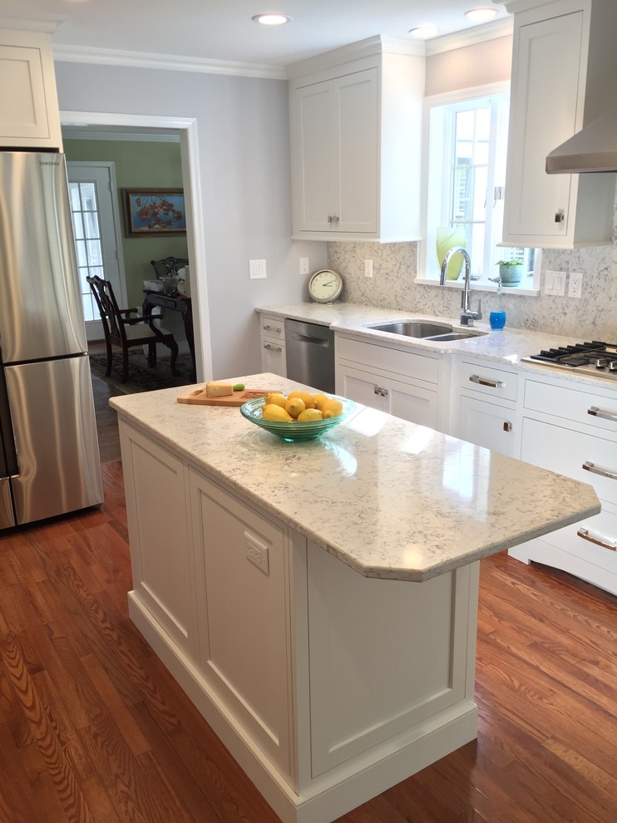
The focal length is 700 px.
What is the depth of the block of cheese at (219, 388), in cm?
246.9
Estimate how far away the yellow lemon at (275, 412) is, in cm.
194.3
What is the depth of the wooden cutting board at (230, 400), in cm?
245.9
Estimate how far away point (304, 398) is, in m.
2.02
